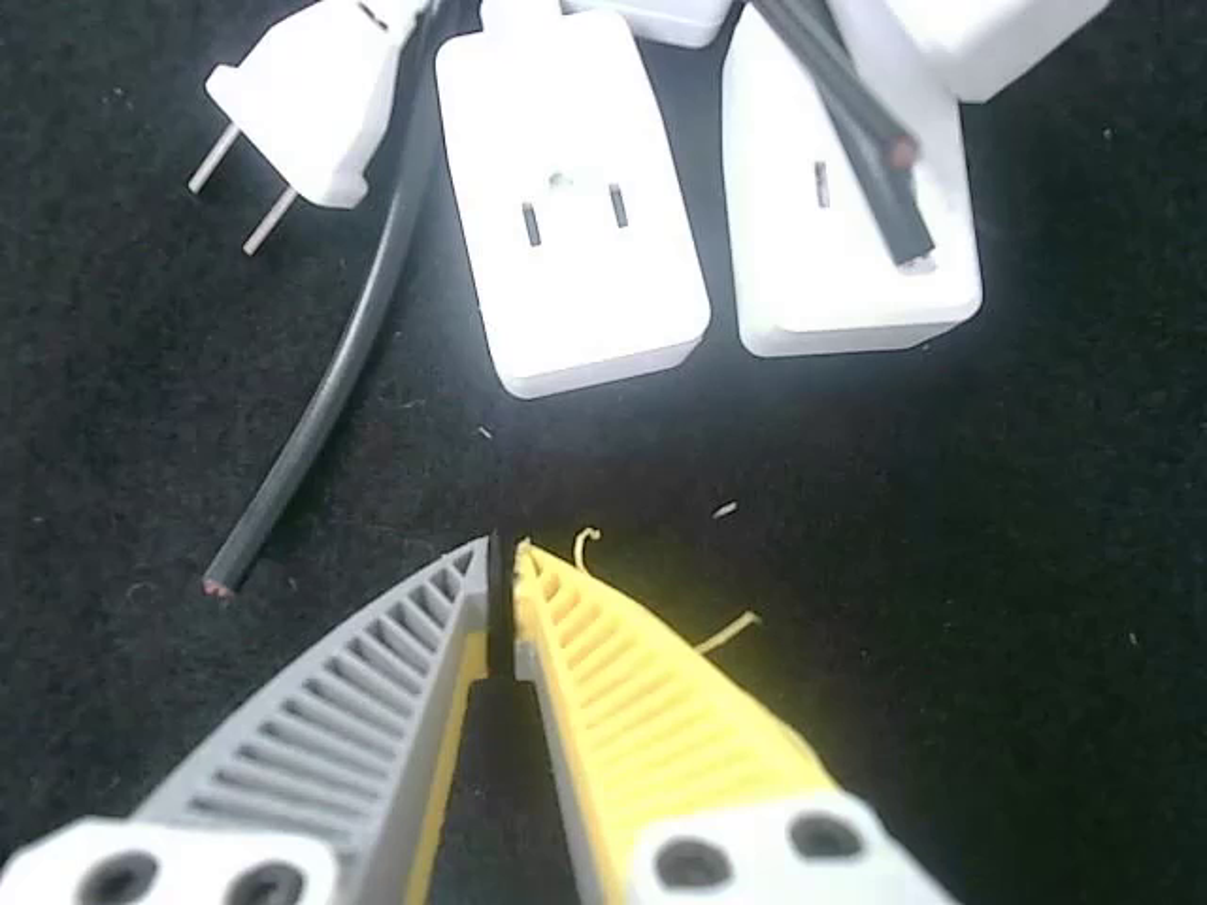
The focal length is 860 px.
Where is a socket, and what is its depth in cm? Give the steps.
Location: (566, 227)
Edges: (460, 217), (673, 168)
Apparent size = √((673 - 460)² + (217 - 168)²) = 219 px
Real size ≈ 3.1 cm
Depth = focal length × real size / apparent size = 860 × 3.1 / 219 = 12.2 cm
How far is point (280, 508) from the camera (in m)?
0.130
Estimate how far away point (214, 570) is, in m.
0.128
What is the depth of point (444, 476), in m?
0.132
